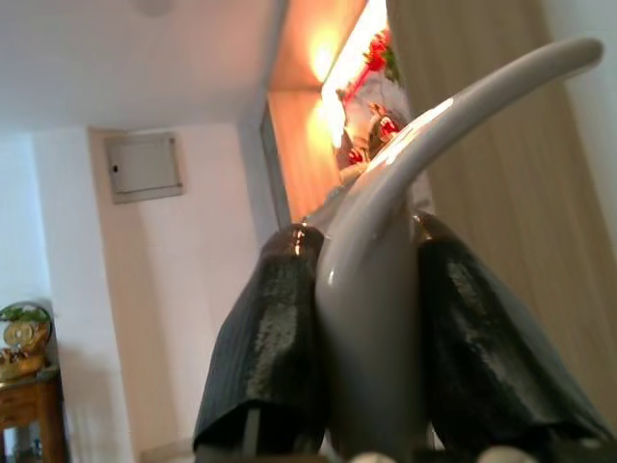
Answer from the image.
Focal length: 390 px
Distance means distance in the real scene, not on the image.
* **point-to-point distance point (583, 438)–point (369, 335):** 2.0 inches
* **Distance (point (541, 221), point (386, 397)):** 36.1 inches
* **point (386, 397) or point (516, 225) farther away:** point (516, 225)
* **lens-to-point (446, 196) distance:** 32.2 inches
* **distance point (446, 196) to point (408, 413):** 31.8 inches
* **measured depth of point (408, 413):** 2.5 inches
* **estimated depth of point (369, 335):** 2.5 inches
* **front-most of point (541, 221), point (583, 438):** point (583, 438)
